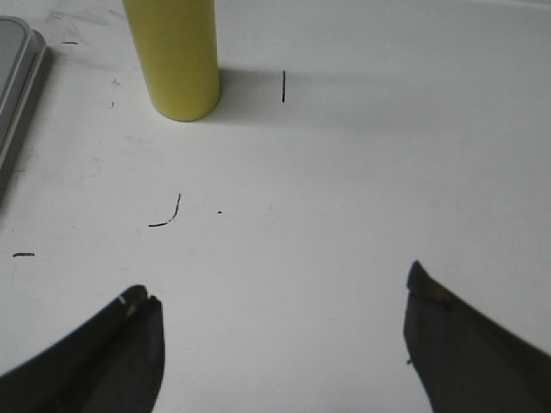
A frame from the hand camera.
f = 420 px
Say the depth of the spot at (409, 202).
364 mm
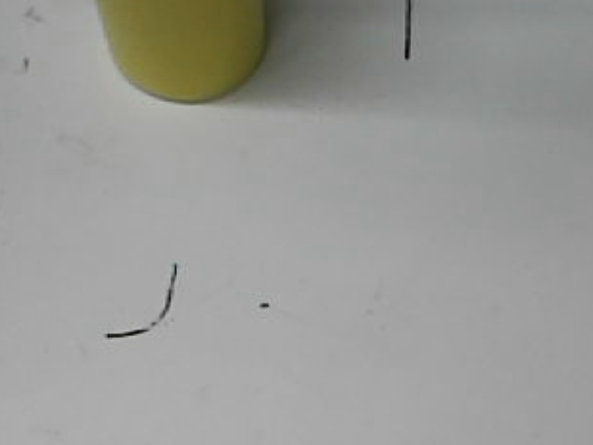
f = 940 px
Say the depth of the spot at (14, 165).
377 mm
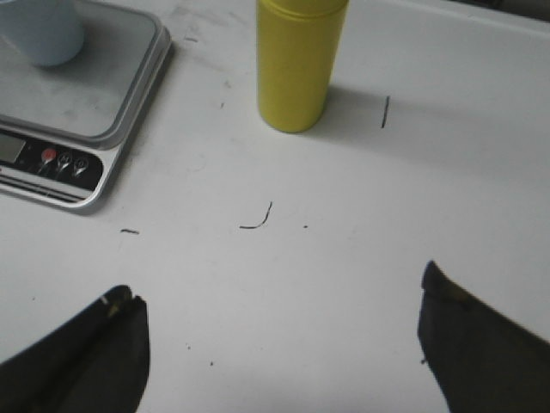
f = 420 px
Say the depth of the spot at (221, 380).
315 mm
